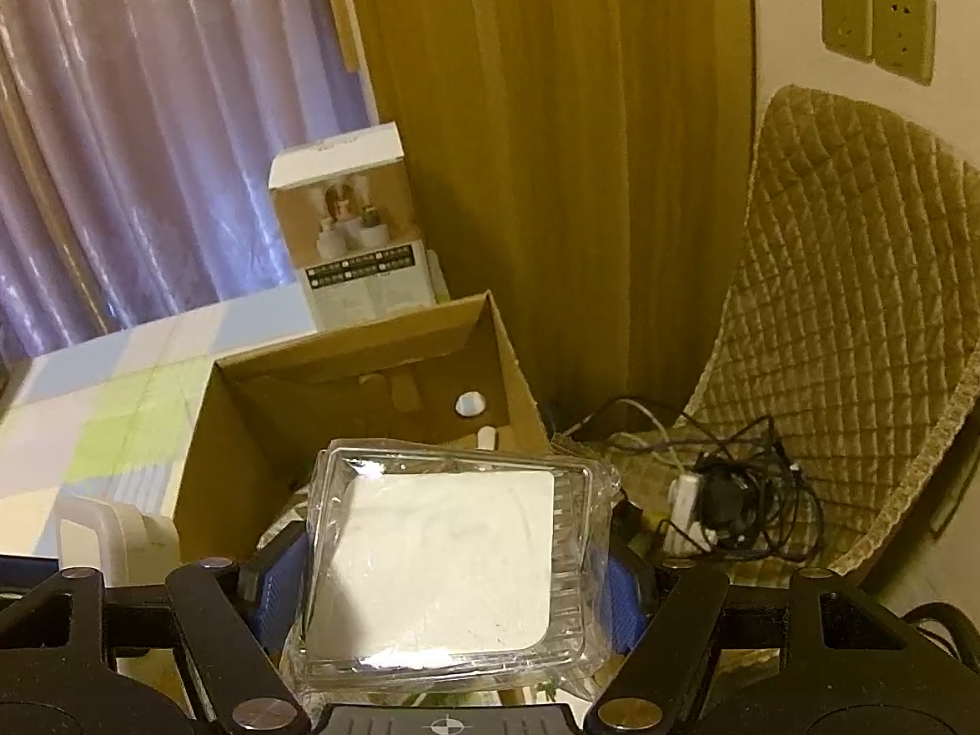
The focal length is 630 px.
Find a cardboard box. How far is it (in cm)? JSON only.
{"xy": [344, 204], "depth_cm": 57.1}
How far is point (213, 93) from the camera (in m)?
1.35
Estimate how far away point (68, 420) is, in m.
0.65
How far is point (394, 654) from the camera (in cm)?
11.5
